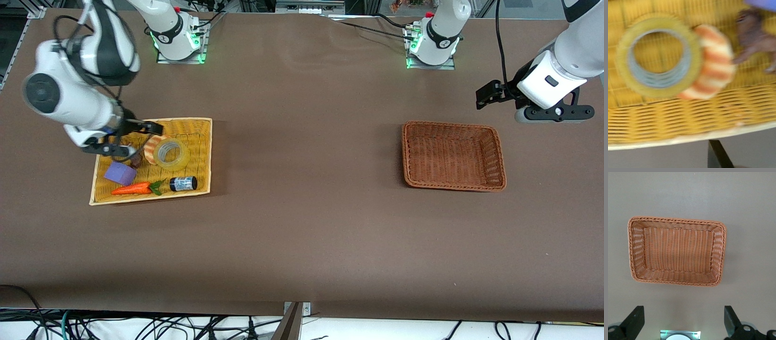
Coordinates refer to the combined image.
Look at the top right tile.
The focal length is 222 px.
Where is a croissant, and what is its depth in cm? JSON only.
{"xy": [712, 69], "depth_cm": 30.7}
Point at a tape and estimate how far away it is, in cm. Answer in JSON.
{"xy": [658, 57], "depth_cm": 33.9}
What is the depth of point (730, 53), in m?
0.306
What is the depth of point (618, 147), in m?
0.328
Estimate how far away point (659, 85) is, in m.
0.308
